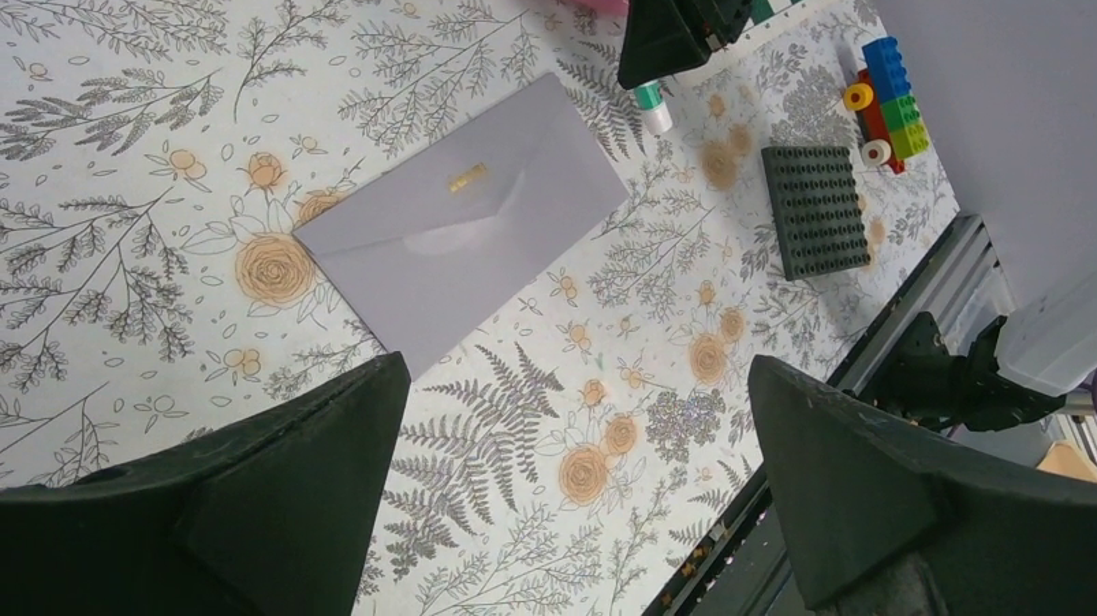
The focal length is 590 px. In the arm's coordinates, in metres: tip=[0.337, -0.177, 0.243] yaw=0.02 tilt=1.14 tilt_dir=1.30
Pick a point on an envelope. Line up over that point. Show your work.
Envelope: pixel (428, 247)
Spot straight below the gripper: (367, 388)
Error right in the picture: about 0.030 m
Error up in the picture: about 0.087 m
Picture right, in the arm's axes = (cos(yaw), sin(yaw)) = (cos(0.02), sin(0.02)) = (1.000, 0.020)
Picture up, in the arm's axes = (-sin(yaw), cos(yaw)) = (-0.020, 1.000)
Move = error right * picture right + error up * picture up = 0.030 * (1.000, 0.020) + 0.087 * (-0.020, 1.000) = (0.028, 0.088) m
New position = tip + move = (0.337, -0.177) + (0.028, 0.088) = (0.365, -0.089) m
Length of the move = sqrt(0.028^2 + 0.088^2) = 0.092 m
Lined up already (within 0.02 m)? 0.092 >= 0.02, so no
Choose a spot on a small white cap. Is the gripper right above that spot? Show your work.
Small white cap: pixel (657, 118)
Spot straight below the gripper: (367, 388)
Error right in the picture: about 0.203 m
Error up in the picture: about 0.216 m
Picture right, in the arm's axes = (cos(yaw), sin(yaw)) = (cos(0.02), sin(0.02)) = (1.000, 0.020)
Picture up, in the arm's axes = (-sin(yaw), cos(yaw)) = (-0.020, 1.000)
Move = error right * picture right + error up * picture up = 0.203 * (1.000, 0.020) + 0.216 * (-0.020, 1.000) = (0.199, 0.220) m
New position = tip + move = (0.337, -0.177) + (0.199, 0.220) = (0.536, 0.043) m
Length of the move = sqrt(0.199^2 + 0.220^2) = 0.297 m
Lined up (within 0.02 m)? 0.297 >= 0.02, so no
